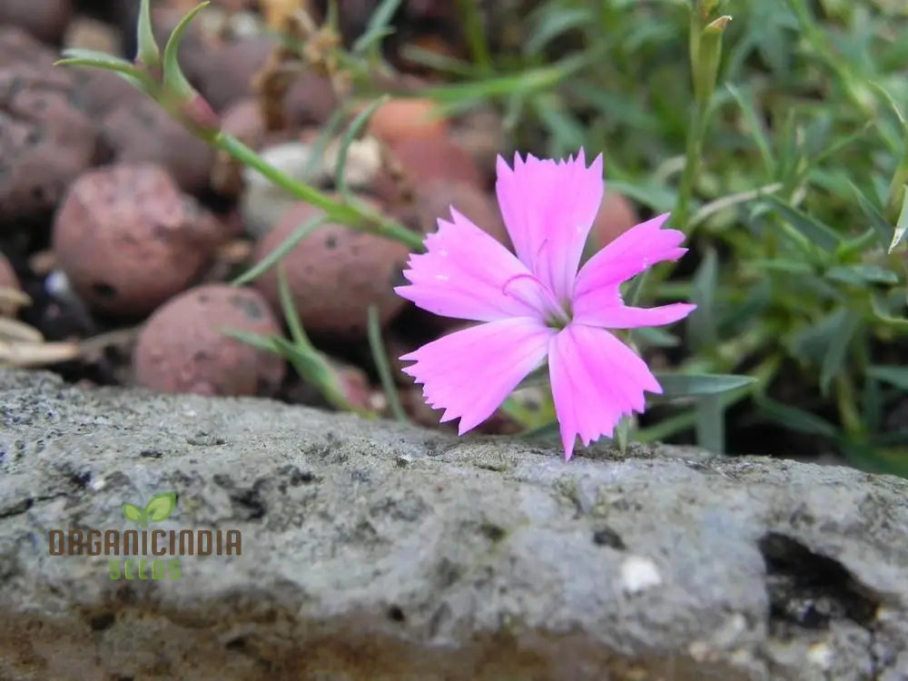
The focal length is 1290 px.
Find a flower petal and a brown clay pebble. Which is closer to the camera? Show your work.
Flower petal: pixel (478, 366), depth ≈ 10.4 cm
Brown clay pebble: pixel (131, 239), depth ≈ 14.4 cm
Comparison: 10.4 < 14.4
Answer: flower petal
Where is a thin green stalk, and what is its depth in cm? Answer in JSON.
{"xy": [320, 198], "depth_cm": 12.5}
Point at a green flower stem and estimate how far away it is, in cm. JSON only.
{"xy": [696, 131], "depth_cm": 11.8}
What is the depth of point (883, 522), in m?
0.097
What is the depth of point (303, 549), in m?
0.096
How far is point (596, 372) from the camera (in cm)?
10.0
